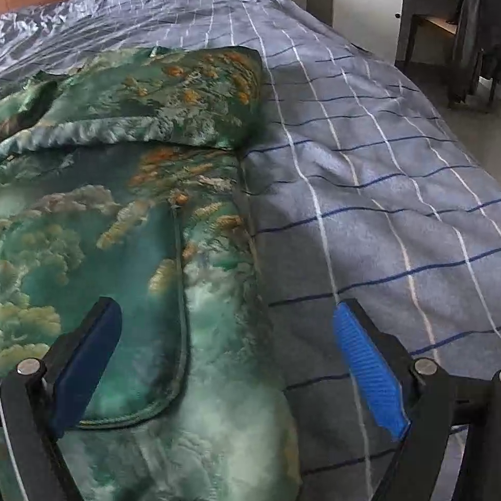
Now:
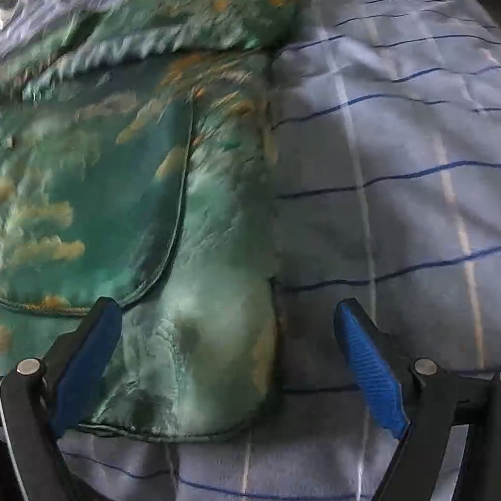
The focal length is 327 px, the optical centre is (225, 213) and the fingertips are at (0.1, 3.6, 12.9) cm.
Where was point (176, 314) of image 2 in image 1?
[202, 427]
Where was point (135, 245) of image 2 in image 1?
[142, 360]
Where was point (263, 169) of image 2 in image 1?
[258, 287]
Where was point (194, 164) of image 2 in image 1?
[189, 278]
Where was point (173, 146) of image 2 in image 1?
[164, 257]
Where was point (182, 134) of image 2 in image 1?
[171, 244]
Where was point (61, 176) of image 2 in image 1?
[40, 276]
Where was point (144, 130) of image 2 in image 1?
[129, 235]
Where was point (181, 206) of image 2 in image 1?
[185, 323]
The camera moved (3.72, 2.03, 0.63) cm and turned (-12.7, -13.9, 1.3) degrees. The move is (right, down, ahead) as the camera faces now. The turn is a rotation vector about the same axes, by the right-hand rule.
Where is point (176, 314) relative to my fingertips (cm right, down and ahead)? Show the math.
Match in image 1: (202, 427)
Lens distortion: large, but it has little effect on this depth
With the camera's turn undone = (202, 427) rotated by (12.7, 13.9, -1.3) degrees = (284, 337)
Shift in x = 284 - 176 = 108 px
Pixels from centre = 284 - 225 = 59 px
Depth = (focal length * move right - pixels from centre * move ahead) / shift = (327 * 3.72 - 59 * 0.63) / 108 = (1216.44 - 37.17) / 108 = 1179.27 / 108 = 10.9 cm
Right of the camera = (x - centre x) * depth / focal length = (176 - 225) * 10.9 / 327 = -1.6 cm
Down from the camera = (y - centre y) * depth / focal length = (314 - 213) * 10.9 / 327 = 3.4 cm
From the fingertips = (right, down, depth) - fingertips = (-1.6, 3.4, 10.9) - (0.1, 3.6, 12.9) = (-1.7, -0.2, -2.0) cm
Would the fingertips close on that exact spot? yes
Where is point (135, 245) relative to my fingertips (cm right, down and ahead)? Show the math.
Match in image 1: (142, 360)
Lens distortion: large, but it has little effect on this depth
With the camera's turn undone = (142, 360) rotated by (12.7, 13.9, -1.3) degrees = (228, 277)
Shift in x = 228 - 135 = 93 px
Pixels from centre = 228 - 225 = 3 px
Depth = (focal length * move right - pixels from centre * move ahead) / shift = (327 * 3.72 - 3 * 0.63) / 93 = (1216.44 - 1.89) / 93 = 1214.55 / 93 = 13.1 cm
Right of the camera = (x - centre x) * depth / focal length = (135 - 225) * 13.1 / 327 = -3.6 cm
Down from the camera = (y - centre y) * depth / focal length = (245 - 213) * 13.1 / 327 = 1.3 cm
From the fingertips = (right, down, depth) - fingertips = (-3.6, 1.3, 13.1) - (0.1, 3.6, 12.9) = (-3.7, -2.3, 0.2) cm
Would the fingertips close on that exact spot? no
